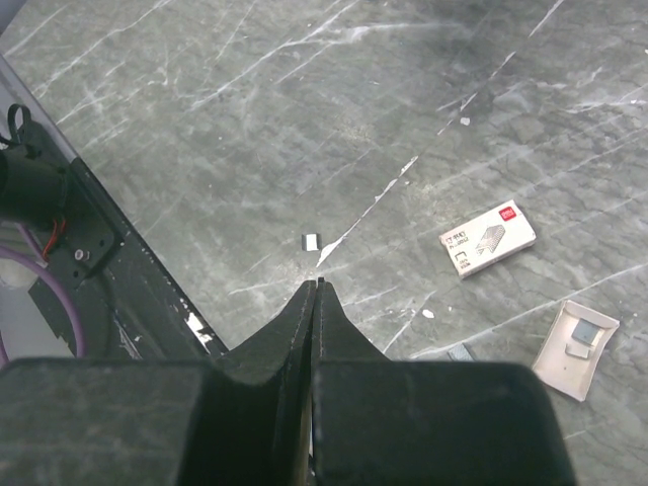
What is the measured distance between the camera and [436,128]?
297 mm

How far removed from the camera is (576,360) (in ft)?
0.804

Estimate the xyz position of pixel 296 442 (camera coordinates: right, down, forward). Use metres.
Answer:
(-0.006, 0.032, 0.063)

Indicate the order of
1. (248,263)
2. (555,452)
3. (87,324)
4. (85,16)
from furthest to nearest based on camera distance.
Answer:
1. (85,16)
2. (87,324)
3. (248,263)
4. (555,452)

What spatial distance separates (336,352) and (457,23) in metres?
0.309

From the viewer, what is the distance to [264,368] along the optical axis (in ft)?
0.231

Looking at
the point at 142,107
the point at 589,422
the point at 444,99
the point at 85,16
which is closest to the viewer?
the point at 589,422

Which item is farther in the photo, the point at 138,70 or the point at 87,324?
the point at 138,70

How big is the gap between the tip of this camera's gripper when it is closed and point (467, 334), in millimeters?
160

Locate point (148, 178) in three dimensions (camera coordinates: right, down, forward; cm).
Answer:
(-17.4, -5.9, 37.7)

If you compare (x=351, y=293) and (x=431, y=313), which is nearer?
(x=431, y=313)

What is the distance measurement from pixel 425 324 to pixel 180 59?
0.337 m

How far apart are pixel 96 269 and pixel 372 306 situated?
10.36 inches

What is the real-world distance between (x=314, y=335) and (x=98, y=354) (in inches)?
13.48

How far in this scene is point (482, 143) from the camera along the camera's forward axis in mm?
285

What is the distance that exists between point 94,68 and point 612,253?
506 millimetres

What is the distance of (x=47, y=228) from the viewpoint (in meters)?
0.389

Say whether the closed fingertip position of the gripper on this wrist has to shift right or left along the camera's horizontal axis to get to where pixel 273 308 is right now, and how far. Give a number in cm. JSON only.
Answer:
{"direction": "left", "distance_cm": 4.0}

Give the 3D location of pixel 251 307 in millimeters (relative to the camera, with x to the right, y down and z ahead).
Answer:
(-64, 53, 322)

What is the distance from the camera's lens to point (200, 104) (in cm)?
37.1

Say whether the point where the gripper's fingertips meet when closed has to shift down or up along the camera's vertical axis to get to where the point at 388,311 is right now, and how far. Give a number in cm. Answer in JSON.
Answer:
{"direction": "down", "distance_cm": 3.2}

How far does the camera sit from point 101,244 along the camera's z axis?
1.212 ft

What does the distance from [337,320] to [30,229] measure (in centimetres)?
42.0

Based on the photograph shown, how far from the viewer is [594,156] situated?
0.261 m

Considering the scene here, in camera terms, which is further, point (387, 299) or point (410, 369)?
point (387, 299)

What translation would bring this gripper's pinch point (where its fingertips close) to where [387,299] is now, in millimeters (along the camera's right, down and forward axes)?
(46, 24, 139)

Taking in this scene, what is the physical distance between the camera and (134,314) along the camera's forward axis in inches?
13.89
